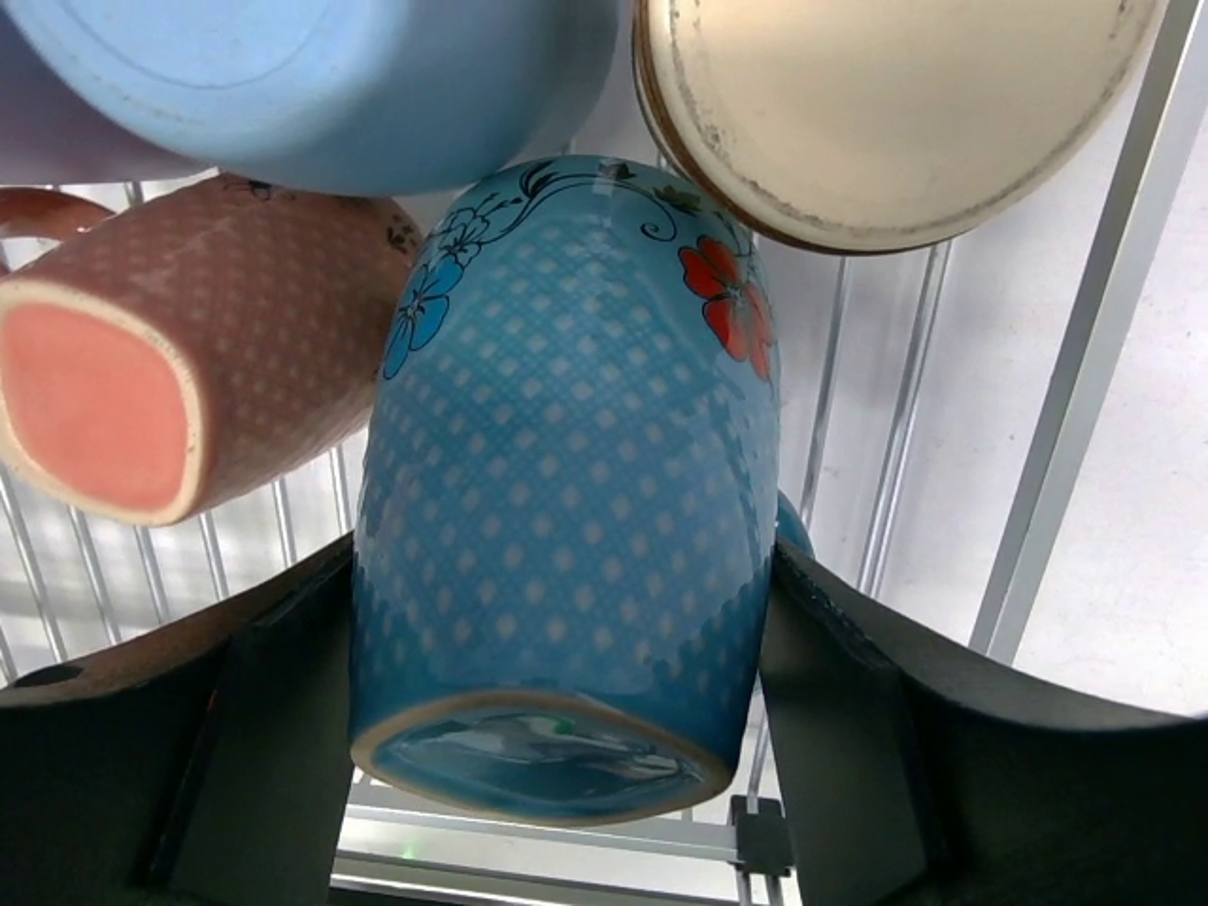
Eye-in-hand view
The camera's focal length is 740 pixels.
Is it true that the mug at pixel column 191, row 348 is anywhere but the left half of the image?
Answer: No.
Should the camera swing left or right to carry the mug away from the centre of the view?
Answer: Right.
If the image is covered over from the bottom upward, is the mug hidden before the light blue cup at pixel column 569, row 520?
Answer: No.
